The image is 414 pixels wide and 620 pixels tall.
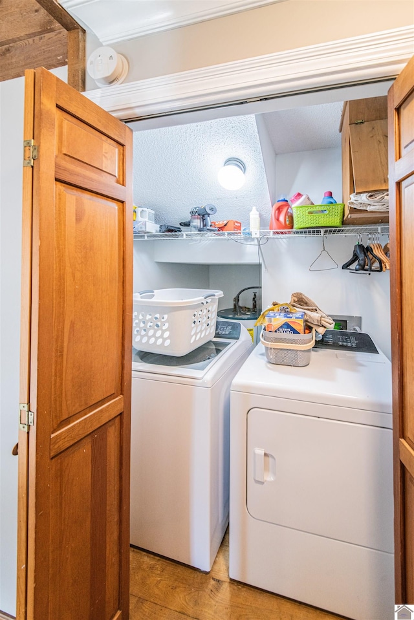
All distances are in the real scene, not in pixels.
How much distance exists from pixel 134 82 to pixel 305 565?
2.06 metres

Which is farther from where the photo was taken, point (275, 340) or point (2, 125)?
point (275, 340)

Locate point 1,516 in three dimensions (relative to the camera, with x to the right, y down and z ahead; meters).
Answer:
(-0.81, 0.81, 1.22)

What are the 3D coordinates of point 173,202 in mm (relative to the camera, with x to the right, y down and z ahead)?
(-267, -860, 2471)

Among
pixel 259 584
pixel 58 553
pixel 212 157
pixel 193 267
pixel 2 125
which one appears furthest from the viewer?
pixel 193 267

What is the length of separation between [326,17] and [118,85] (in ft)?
2.39

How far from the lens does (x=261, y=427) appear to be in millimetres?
1351

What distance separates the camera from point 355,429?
122 centimetres

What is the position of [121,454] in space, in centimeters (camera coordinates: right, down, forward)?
(-34, 57, 121)

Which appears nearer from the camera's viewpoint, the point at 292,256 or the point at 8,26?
the point at 8,26

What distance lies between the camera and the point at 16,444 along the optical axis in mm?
1089

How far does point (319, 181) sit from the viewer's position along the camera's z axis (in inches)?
90.0

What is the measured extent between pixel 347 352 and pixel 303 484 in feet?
2.63

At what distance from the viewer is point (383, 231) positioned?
194cm

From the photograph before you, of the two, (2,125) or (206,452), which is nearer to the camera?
(2,125)

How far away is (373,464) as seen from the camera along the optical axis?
1.21 metres

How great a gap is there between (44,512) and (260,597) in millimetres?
1159

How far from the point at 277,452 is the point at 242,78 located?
142cm

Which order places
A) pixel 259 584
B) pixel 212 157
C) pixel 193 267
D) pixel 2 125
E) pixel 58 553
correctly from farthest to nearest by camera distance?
pixel 193 267
pixel 212 157
pixel 259 584
pixel 2 125
pixel 58 553

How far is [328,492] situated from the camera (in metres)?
1.26

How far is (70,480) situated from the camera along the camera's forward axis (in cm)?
95

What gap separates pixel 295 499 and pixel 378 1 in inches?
69.3

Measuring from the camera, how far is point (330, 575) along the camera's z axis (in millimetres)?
1288
